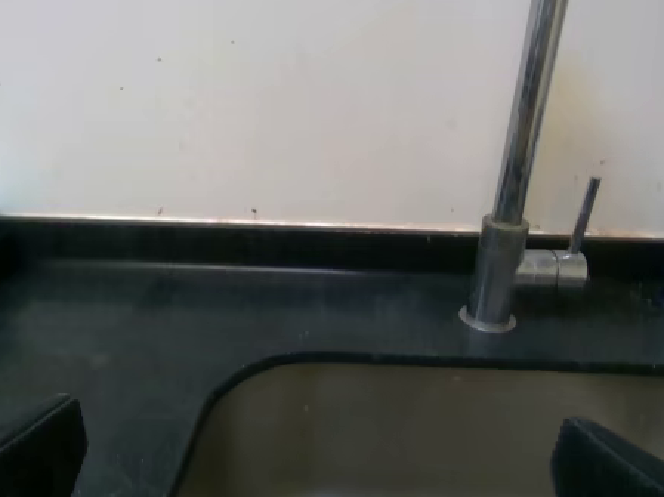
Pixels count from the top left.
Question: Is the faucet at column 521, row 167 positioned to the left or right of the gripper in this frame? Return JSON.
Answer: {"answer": "right"}

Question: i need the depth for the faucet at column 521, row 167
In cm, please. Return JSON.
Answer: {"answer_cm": 37}

